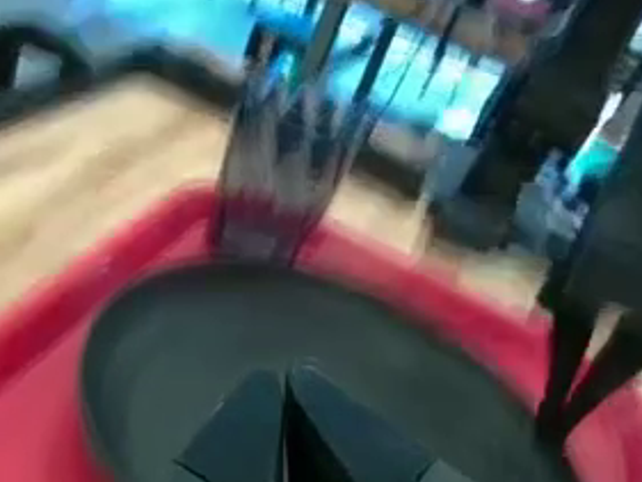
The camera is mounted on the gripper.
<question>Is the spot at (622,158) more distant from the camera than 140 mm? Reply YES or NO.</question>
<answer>YES</answer>
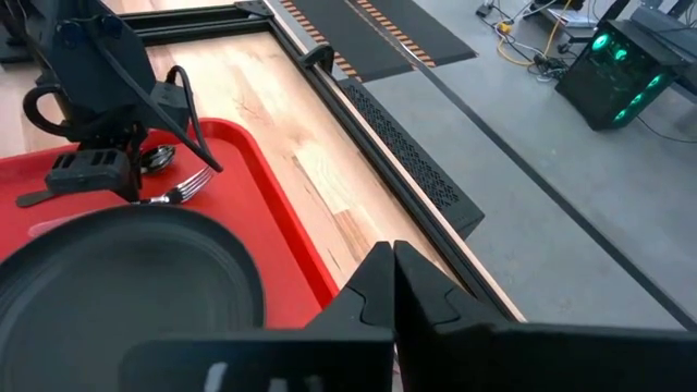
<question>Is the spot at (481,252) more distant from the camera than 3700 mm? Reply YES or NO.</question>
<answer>NO</answer>
